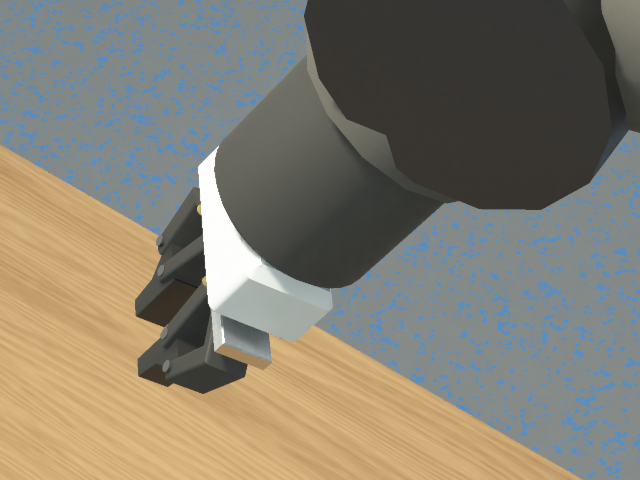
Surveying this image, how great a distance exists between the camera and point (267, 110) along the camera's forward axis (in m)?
0.674

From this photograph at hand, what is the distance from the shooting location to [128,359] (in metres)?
1.163

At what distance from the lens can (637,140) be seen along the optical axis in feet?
8.172

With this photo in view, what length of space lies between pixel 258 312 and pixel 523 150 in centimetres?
13.3

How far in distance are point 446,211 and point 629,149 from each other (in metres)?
0.255

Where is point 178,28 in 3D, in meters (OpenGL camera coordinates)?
(-0.189, 0.282, -2.666)

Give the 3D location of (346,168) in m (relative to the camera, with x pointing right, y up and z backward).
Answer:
(0.009, 0.023, -0.651)

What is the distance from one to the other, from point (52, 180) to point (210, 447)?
0.808 ft

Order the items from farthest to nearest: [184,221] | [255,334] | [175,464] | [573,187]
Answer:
[175,464] → [184,221] → [255,334] → [573,187]

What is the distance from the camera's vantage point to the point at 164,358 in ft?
2.398

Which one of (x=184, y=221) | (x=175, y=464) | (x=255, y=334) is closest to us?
(x=255, y=334)

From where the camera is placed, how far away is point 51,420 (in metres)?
1.130

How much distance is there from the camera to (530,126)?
59.6 cm

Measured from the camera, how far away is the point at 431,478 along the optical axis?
109.6cm

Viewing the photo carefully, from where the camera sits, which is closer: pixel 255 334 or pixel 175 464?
pixel 255 334

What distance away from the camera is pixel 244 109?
8.352ft

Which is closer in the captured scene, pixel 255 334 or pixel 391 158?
pixel 391 158

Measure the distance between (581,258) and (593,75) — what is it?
179.1 centimetres

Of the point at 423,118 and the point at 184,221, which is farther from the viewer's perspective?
the point at 184,221

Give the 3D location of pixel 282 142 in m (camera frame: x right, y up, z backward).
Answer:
(-0.012, 0.032, -0.663)

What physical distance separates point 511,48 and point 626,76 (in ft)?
0.113

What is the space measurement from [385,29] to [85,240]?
2.147ft

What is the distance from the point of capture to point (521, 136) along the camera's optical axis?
0.601m
